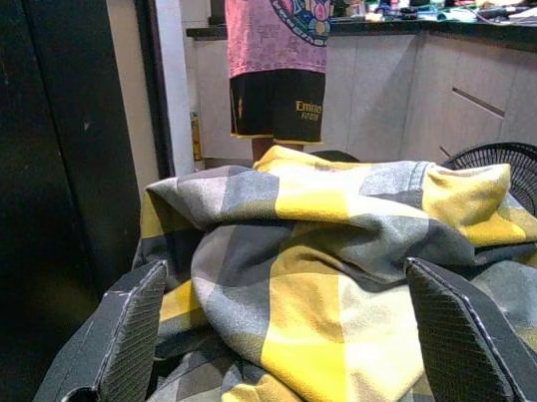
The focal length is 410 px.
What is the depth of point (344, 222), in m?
0.19
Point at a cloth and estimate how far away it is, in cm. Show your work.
Location: (277, 29)
Opposite edges: (227, 31), (330, 26)
Span in pixels = √((330 − 227)² + (31 − 26)²) = 103 px
Physical span ≈ 29.9 cm
Depth = focal length × physical span ÷ span in pixels = 410 × 29.9 ÷ 103 = 119.0 cm
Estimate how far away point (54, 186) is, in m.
0.24
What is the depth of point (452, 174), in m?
0.20
